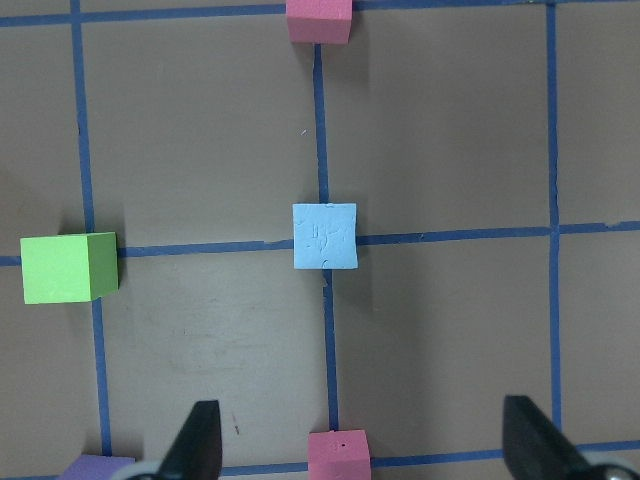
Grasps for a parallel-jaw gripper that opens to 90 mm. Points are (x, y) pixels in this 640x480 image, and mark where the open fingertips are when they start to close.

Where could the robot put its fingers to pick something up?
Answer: [[71, 228], [80, 303]]

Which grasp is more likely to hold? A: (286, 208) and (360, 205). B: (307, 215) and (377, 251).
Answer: A

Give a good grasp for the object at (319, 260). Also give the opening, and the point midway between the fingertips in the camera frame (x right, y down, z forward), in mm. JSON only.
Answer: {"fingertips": [[284, 235], [363, 234]], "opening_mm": 77, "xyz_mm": [1, -7, 450]}

